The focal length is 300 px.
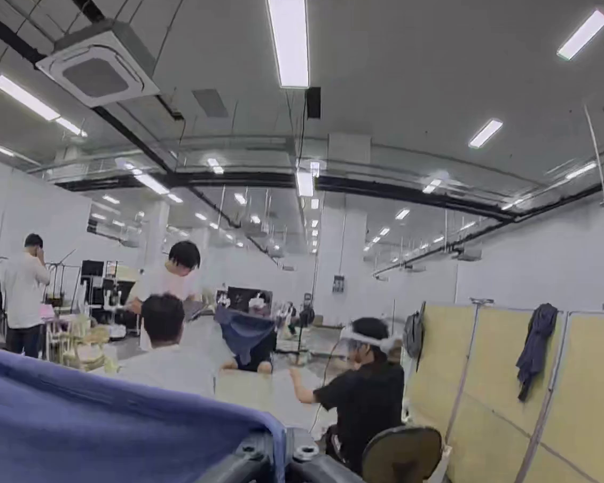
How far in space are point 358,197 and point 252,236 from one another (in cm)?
287.9

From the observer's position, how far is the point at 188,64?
4913 millimetres

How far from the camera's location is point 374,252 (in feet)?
25.328

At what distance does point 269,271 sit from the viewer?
24.148ft

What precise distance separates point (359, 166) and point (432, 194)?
1.743 metres

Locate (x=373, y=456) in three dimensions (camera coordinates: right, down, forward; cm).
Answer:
(34.1, 94.6, 109.9)

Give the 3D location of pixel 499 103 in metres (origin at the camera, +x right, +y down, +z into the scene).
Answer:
(3.783, -2.855, 4.799)

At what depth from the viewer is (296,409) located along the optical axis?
6.583 ft

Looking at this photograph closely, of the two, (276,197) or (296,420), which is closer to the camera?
(296,420)

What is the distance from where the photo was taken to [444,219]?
802.8 centimetres

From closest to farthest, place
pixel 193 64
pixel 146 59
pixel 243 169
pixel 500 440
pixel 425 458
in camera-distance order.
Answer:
pixel 425 458, pixel 500 440, pixel 146 59, pixel 193 64, pixel 243 169

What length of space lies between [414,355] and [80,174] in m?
8.754

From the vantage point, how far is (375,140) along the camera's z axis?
728.0 cm

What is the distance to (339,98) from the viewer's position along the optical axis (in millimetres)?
5880

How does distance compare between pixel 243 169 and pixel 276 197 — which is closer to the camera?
pixel 243 169

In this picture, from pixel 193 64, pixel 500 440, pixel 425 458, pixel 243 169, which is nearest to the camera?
pixel 425 458

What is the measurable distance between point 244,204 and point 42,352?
6297mm

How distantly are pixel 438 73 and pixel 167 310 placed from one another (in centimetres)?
557.3

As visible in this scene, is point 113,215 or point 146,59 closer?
point 146,59

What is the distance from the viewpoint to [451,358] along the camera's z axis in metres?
2.257

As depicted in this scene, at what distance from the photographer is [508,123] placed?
528.9cm

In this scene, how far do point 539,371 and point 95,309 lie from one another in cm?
672.5

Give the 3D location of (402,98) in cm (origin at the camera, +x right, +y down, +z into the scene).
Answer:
(197.5, -290.0, 551.1)
